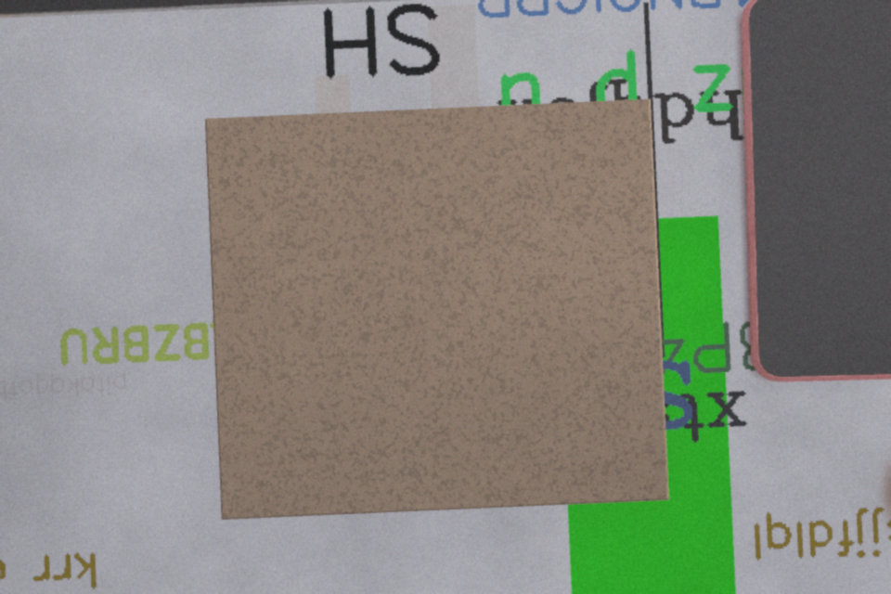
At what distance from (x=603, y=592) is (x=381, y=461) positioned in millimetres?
114

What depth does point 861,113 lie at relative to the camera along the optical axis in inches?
28.21

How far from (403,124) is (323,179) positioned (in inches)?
1.41

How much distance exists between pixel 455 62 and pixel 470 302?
0.109 metres

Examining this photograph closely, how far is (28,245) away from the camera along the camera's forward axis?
72.4 cm

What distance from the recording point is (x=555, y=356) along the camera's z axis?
672 mm

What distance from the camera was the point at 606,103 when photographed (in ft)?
2.212

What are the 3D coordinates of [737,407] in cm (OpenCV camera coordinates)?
(11.6, 4.4, 72.3)

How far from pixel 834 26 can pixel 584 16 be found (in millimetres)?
99

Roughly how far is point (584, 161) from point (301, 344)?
125 millimetres

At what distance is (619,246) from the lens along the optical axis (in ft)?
2.209

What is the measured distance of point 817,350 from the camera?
715mm

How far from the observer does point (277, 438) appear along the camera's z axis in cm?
67.2

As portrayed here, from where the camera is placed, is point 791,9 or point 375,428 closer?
point 375,428

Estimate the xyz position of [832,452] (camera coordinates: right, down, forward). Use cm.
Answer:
(15.3, 6.2, 72.2)

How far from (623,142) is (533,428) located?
0.111 meters

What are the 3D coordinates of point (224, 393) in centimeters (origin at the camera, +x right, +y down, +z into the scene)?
(-8.2, 3.5, 67.2)

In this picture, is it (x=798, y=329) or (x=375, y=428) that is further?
(x=798, y=329)

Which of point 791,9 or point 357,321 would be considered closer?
point 357,321

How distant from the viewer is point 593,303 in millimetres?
673

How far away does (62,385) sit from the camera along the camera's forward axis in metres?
0.723
